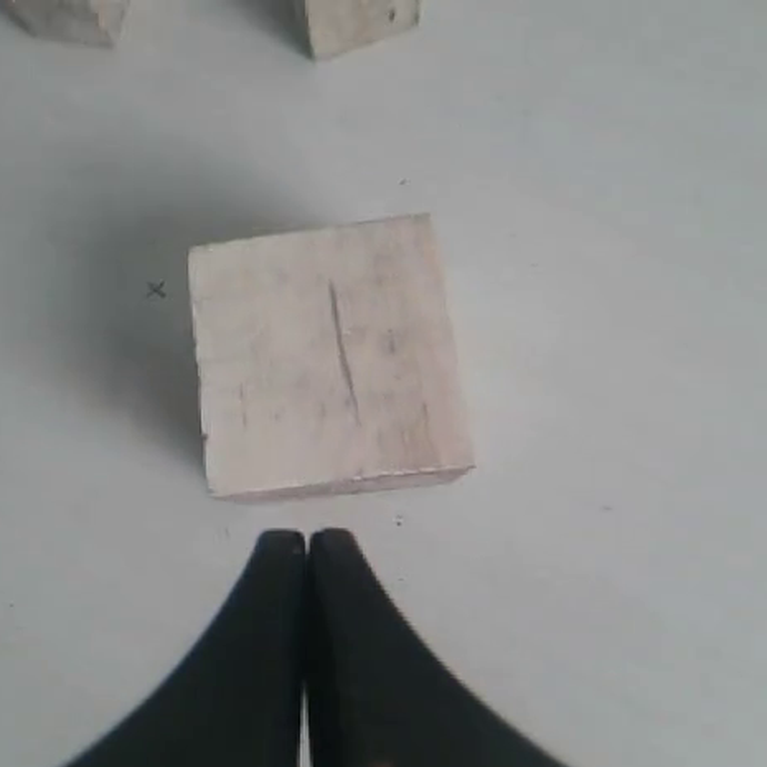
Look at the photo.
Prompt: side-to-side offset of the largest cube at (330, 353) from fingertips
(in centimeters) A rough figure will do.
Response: Right 1cm.

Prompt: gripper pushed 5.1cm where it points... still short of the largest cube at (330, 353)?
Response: Yes.

